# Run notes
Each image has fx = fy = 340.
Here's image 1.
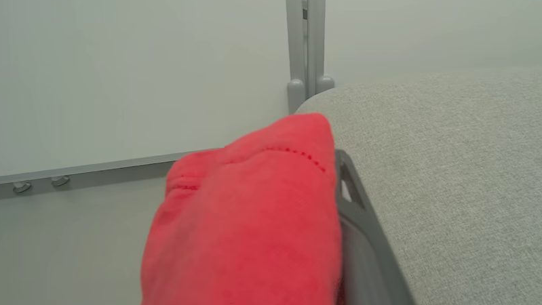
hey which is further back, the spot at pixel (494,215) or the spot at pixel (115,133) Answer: The spot at pixel (115,133).
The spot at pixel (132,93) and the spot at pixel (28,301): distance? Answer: About 415 mm.
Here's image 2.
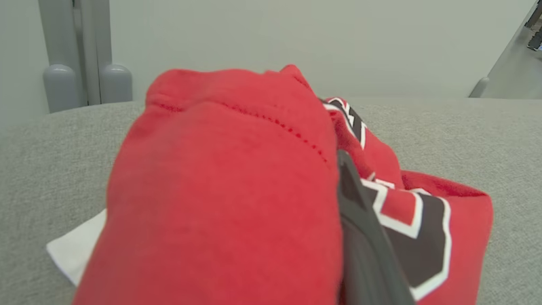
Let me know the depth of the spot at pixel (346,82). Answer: About 696 mm.
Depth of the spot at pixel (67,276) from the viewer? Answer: About 163 mm.
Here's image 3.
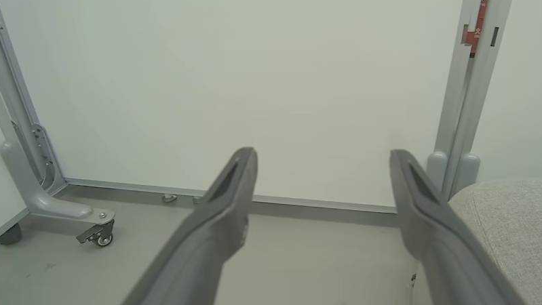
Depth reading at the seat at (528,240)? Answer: About 312 mm.
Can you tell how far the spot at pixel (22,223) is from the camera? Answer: About 921 mm.
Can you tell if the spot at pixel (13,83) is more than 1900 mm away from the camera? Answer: No.
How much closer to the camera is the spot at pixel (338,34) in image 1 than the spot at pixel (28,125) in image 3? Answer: 192 mm.
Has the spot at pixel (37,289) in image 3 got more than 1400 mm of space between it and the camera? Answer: No.
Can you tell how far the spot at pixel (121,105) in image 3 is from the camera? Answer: About 801 mm.
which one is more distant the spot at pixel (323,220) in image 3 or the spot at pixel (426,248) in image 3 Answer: The spot at pixel (323,220) in image 3.
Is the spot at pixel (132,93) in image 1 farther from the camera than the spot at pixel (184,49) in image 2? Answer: Yes.
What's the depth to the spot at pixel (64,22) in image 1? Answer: About 619 mm.
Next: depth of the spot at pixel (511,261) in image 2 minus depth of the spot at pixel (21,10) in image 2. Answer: About -222 mm.
